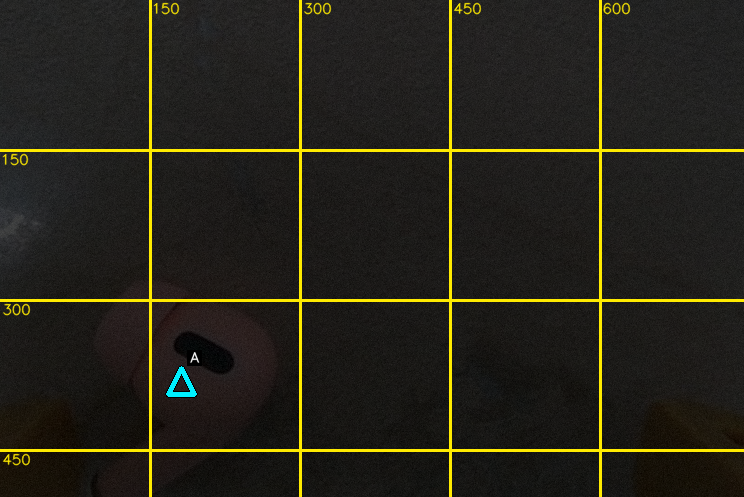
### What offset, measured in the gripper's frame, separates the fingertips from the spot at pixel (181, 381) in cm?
2.2 centimeters left, 1.4 centimeters up, 0.3 centimeters back.

